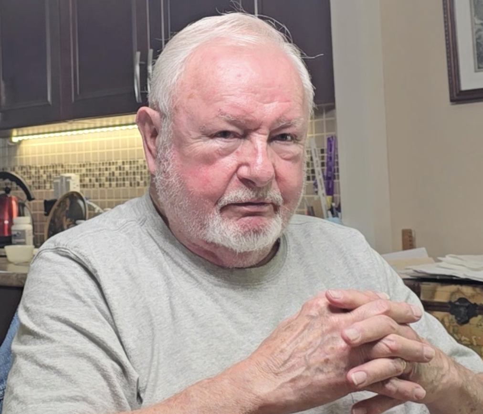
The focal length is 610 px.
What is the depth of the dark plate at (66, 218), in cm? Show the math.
Endpoints: (44, 229), (87, 207)
Actual size: about 21.4 cm
Size in pixels = sqrt((87 - 44)^2 + (229 - 207)^2) = 48 px
Distance = focal length * actual size / size in pixels = 610 * 21.4 / 48 = 272.0 cm
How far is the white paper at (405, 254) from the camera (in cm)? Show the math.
Endpoints: (381, 255), (427, 252)
Actual size: about 14.0 cm
Size in pixels = sqrt((427 - 381)^2 + (255 - 252)^2) = 46 px
Distance = focal length * actual size / size in pixels = 610 * 14.0 / 46 = 185.7 cm
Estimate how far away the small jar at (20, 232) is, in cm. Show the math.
Endpoints: (22, 216), (22, 245)
Actual size: about 12.5 cm
Size in pixels = 245 - 216 = 29 px
Distance = focal length * actual size / size in pixels = 610 * 12.5 / 29 = 262.9 cm
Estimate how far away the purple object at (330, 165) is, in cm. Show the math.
Endpoints: (331, 135), (329, 195)
Actual size: about 21.2 cm
Size in pixels = sqrt((331 - 329)^2 + (195 - 135)^2) = 60 px
Distance = focal length * actual size / size in pixels = 610 * 21.2 / 60 = 215.5 cm
